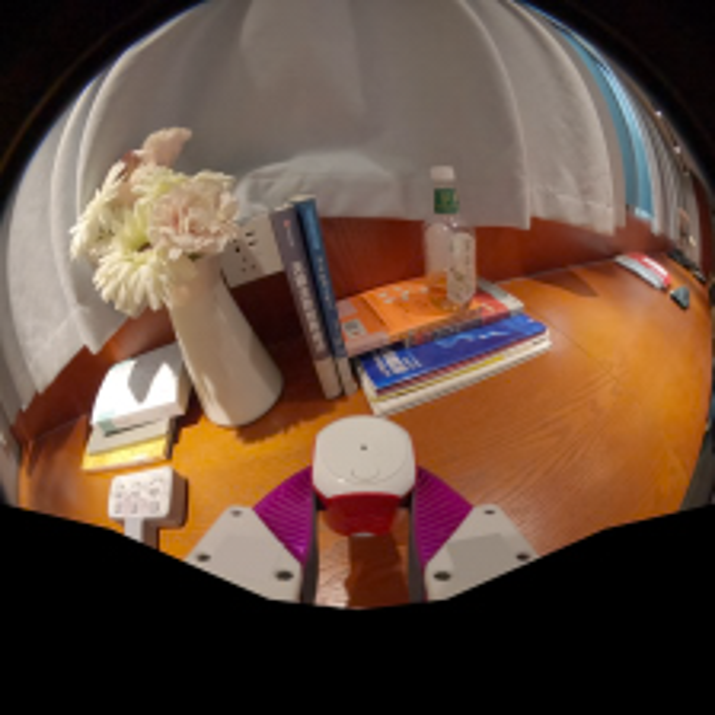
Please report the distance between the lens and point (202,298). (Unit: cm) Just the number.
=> 27.5
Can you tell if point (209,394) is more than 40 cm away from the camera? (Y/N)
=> N
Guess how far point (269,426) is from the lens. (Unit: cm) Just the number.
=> 34.4
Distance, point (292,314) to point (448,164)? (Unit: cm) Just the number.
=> 35.8
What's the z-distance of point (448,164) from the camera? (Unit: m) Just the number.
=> 0.328
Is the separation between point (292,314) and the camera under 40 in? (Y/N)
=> Y
